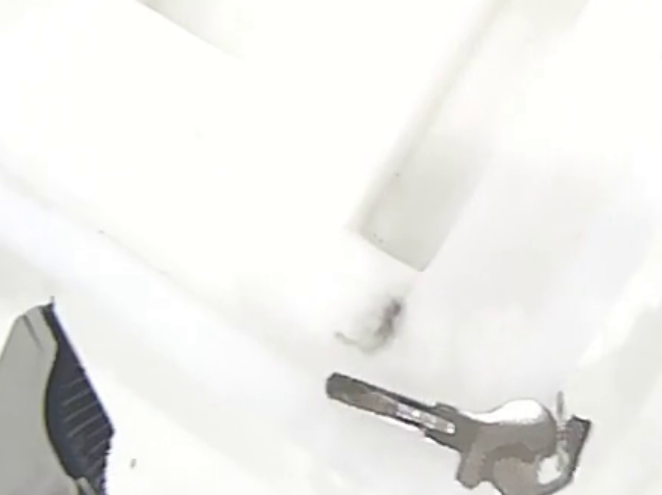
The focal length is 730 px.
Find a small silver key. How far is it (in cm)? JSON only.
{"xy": [520, 447], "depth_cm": 17.3}
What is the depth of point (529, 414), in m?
0.176
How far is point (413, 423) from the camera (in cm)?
17.9
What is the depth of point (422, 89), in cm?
19.3
